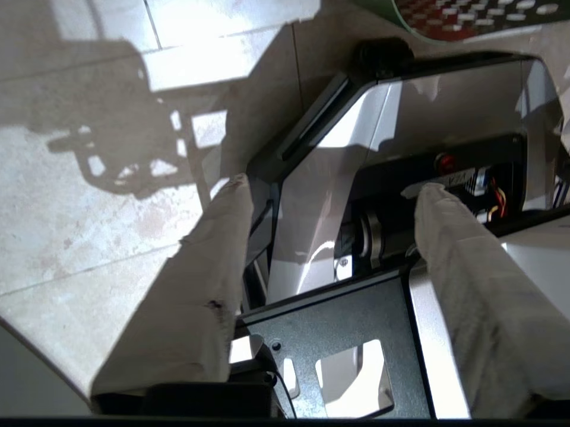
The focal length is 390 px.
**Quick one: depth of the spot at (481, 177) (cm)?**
The spot at (481, 177) sits about 57.8 cm away.

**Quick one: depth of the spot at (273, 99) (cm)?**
The spot at (273, 99) sits about 67.8 cm away.

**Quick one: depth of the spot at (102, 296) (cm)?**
The spot at (102, 296) sits about 79.2 cm away.

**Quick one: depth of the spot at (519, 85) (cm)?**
The spot at (519, 85) sits about 49.0 cm away.

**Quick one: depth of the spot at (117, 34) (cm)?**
The spot at (117, 34) sits about 57.7 cm away.

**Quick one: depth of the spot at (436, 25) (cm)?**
The spot at (436, 25) sits about 41.8 cm away.

